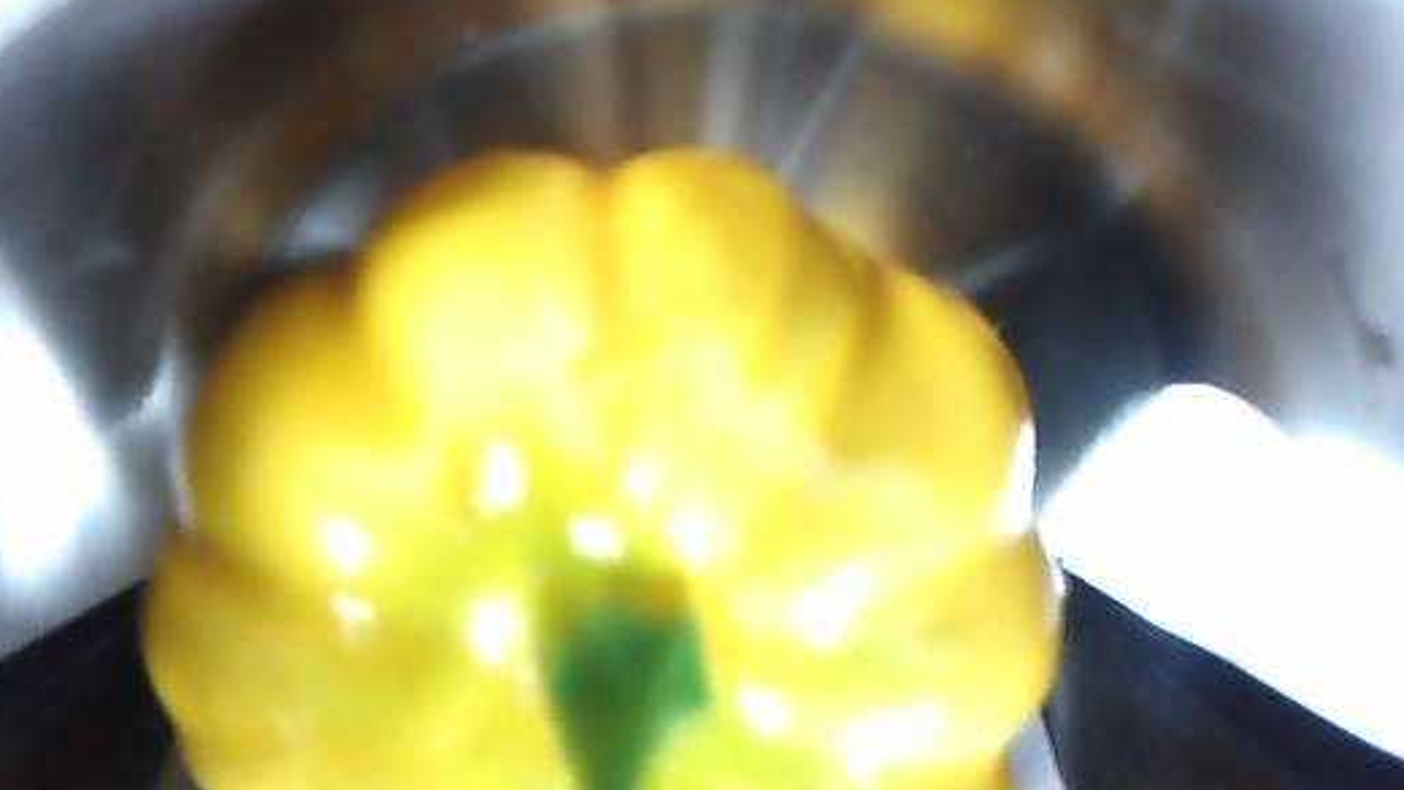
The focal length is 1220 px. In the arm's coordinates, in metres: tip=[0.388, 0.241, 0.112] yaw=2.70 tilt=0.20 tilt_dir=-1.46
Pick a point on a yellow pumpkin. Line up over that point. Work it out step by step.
Yellow pumpkin: pixel (615, 480)
Spot straight below the gripper: (618, 605)
Offset right in the picture ~ 0.003 m
Offset up in the picture ~ 0.025 m
Picture right, in the arm's axes = (cos(yaw), sin(yaw)) = (cos(2.70), sin(2.70)) = (-0.904, 0.427)
Picture up, in the arm's axes = (-sin(yaw), cos(yaw)) = (-0.427, -0.904)
Move = offset right * picture right + offset up * picture up = 0.003 * (-0.904, 0.427) + 0.025 * (-0.427, -0.904) = (-0.013, -0.021) m
Target = tip + move = (0.388, 0.241) + (-0.013, -0.021) = (0.375, 0.220) m
Distance to move = sqrt((-0.013)**2 + (-0.021)**2) = 0.025 m
Already lined up (within 0.02 m)? 0.025 >= 0.02, so no
